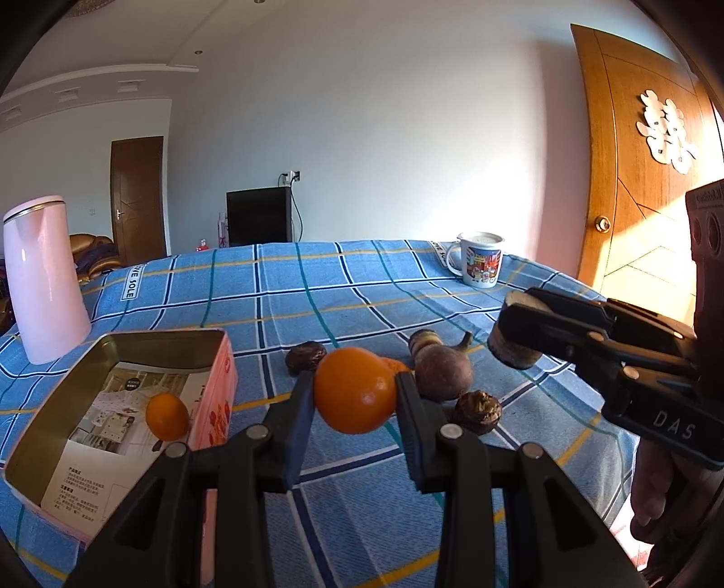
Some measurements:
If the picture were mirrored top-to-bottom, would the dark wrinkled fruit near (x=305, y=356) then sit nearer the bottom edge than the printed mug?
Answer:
No.
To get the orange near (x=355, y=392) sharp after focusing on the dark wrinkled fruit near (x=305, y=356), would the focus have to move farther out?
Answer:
No.
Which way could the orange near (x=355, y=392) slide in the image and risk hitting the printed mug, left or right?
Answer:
Right.
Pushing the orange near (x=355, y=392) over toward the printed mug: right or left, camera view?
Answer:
Right.
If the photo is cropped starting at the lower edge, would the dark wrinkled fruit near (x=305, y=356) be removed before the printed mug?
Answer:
Yes.
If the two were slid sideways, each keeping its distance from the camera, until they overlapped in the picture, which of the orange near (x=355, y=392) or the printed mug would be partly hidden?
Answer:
The printed mug.
